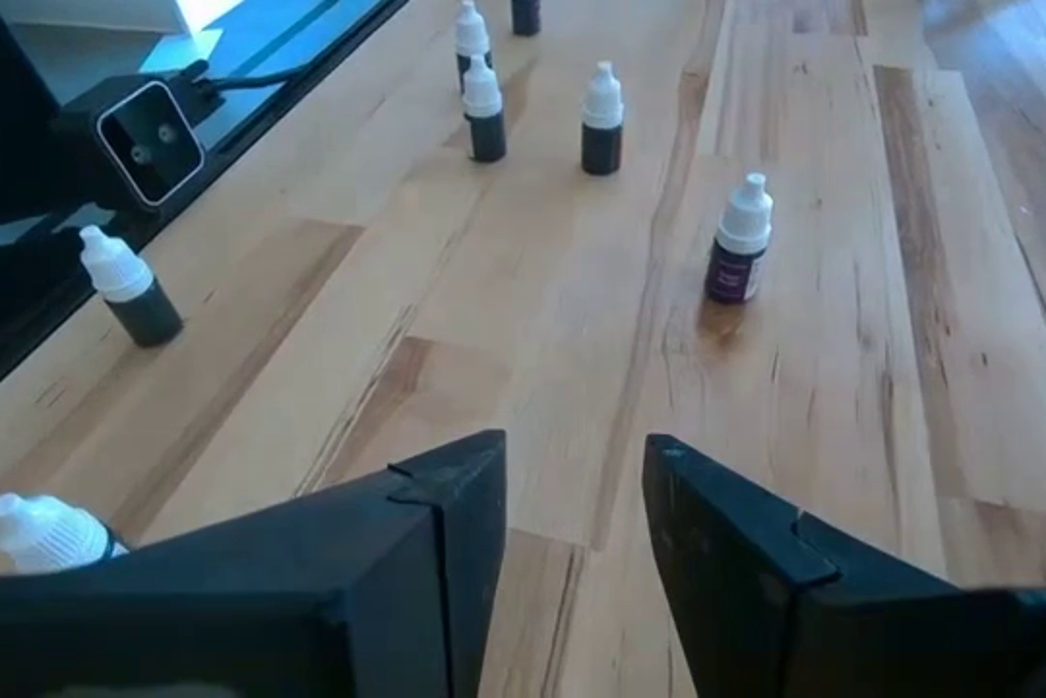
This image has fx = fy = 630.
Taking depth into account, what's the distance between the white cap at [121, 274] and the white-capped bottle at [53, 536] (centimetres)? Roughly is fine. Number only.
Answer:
11
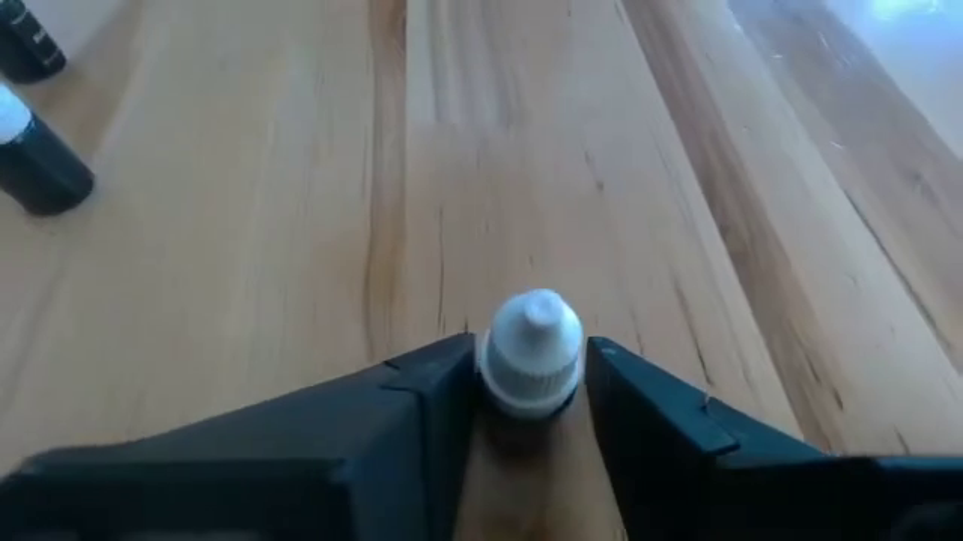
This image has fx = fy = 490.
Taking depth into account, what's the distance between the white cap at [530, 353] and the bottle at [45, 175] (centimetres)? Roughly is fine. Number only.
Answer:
14
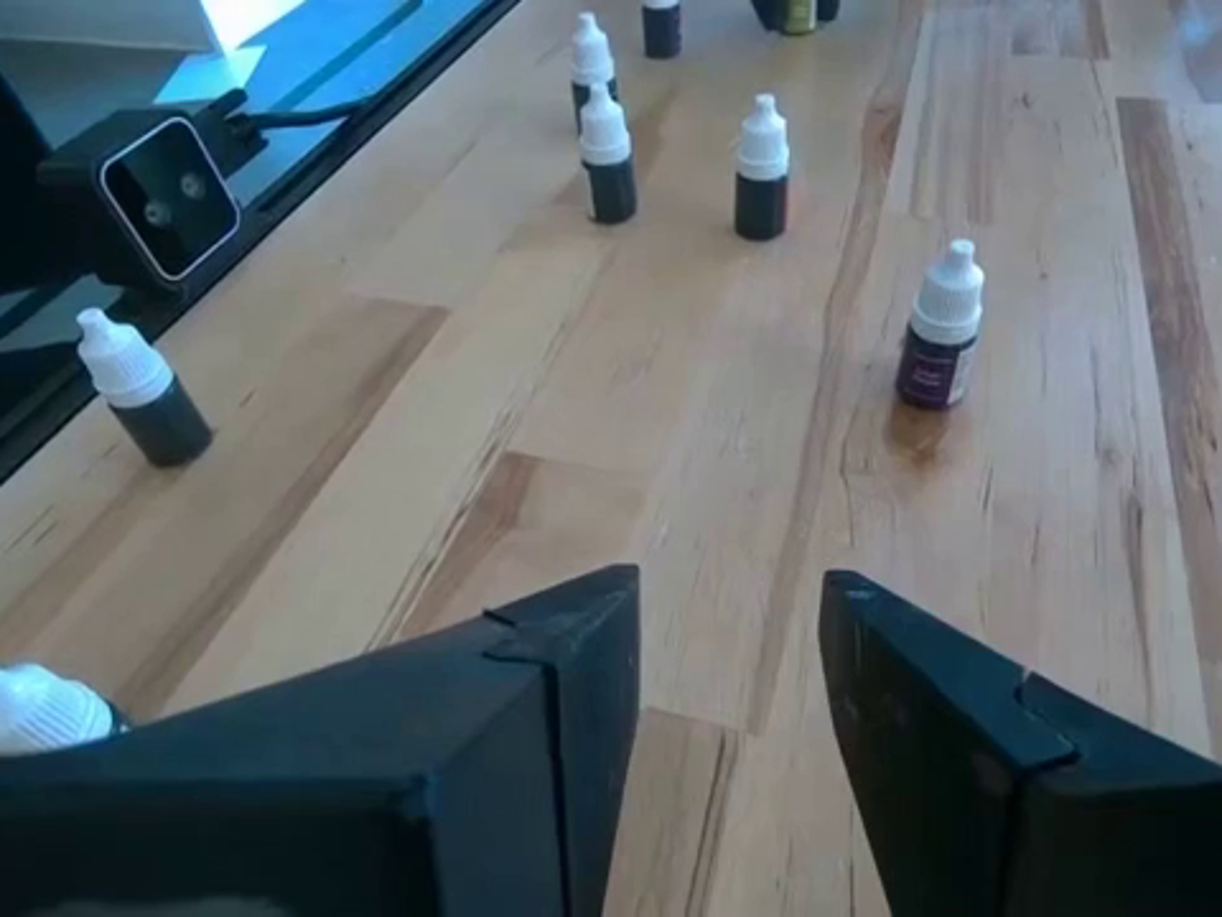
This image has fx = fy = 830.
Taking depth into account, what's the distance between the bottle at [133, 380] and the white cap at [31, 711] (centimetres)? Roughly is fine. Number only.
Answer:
10
